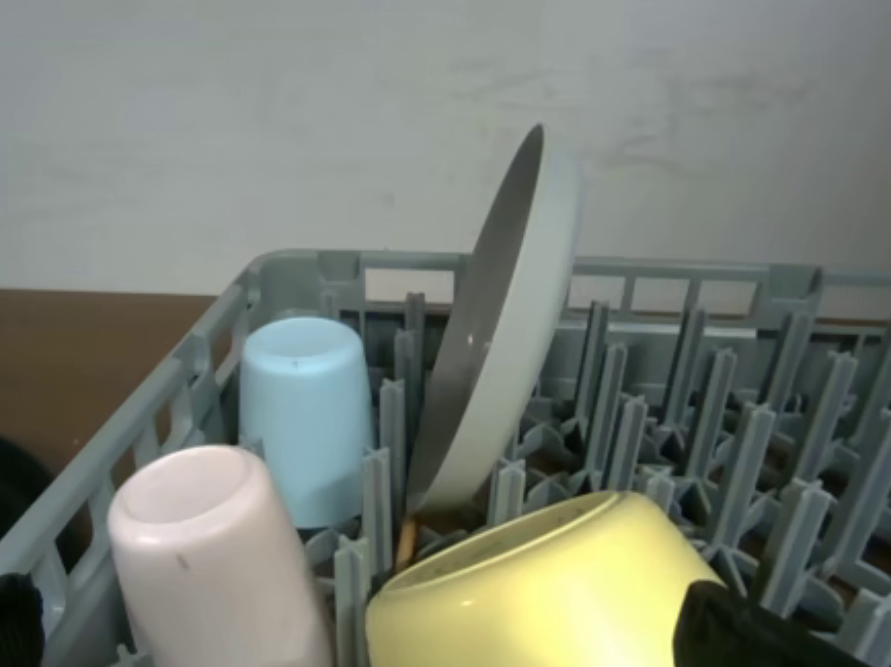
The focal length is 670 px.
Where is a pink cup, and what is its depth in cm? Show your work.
Pixel: (218, 583)
Opposite edges: (131, 623), (305, 561)
Size in the image = √((305 − 131)² + (623 − 561)²) = 185 px
Physical size ≈ 6.2 cm
Distance = focal length × physical size ÷ size in the image = 670 × 6.2 ÷ 185 = 22.5 cm
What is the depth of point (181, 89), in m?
0.571
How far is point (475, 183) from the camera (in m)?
0.566
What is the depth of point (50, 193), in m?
0.637
